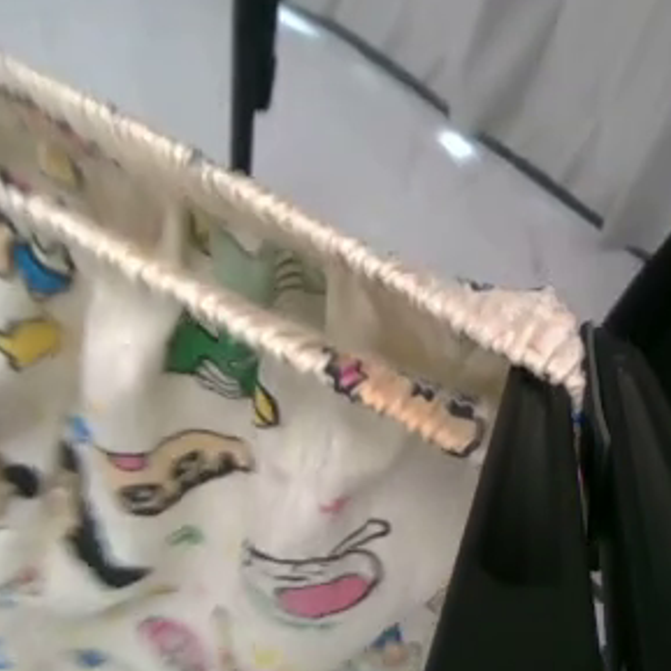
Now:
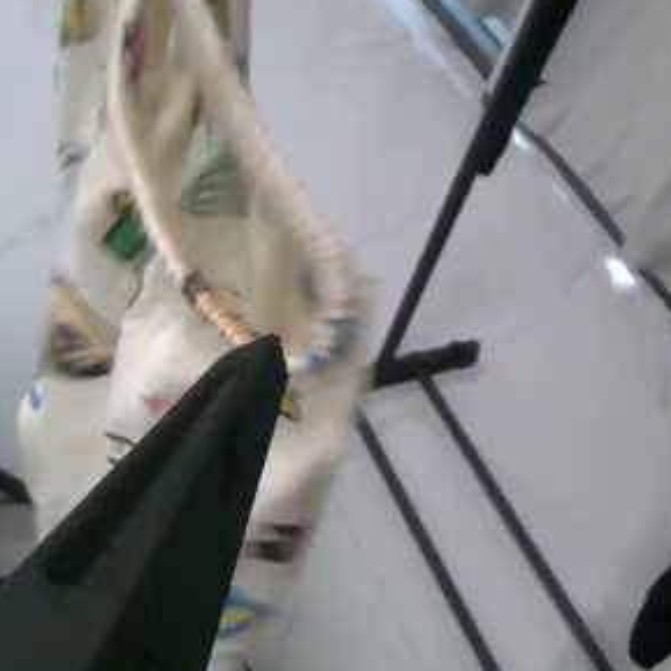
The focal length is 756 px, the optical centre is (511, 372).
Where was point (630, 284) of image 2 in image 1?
[470, 153]
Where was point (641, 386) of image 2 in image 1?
[512, 260]
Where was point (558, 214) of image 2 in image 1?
[372, 101]
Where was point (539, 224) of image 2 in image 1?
[355, 118]
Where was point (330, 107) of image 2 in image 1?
[75, 56]
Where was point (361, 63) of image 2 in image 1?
out of view
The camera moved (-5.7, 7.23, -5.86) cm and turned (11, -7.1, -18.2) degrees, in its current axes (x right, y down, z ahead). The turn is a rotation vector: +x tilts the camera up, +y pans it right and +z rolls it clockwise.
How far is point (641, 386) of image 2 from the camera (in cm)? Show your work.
Same point in image 1: (512, 260)
Lens distortion: small
With the camera's turn undone = (512, 260) rotated by (-11, 7.1, 18.2) degrees = (617, 424)
Disparity in y = 424 - 386 = 38 px
Pixels from centre = 424 - 372 = 52 px
Depth = (focal length * move down - pixels from centre * move ahead) / disparity = (756 * 7.23 - 52 * (-5.86)) / 38 = (5465.88 - (-304.72)) / 38 = 5770.6 / 38 = 151.9 cm
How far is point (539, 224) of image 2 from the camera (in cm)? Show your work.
Same point in image 1: (355, 118)
Lens distortion: small
With the camera's turn undone = (355, 118) rotated by (-11, 7.1, 18.2) degrees = (514, 252)
Disparity in y = 252 - 224 = 28 px
Pixels from centre = 252 - 372 = -120 px
Depth = (focal length * move down - pixels from centre * move ahead) / disparity = (756 * 7.23 - (-120) * (-5.86)) / 28 = (5465.88 - 703.2) / 28 = 4762.68 / 28 = 170.1 cm
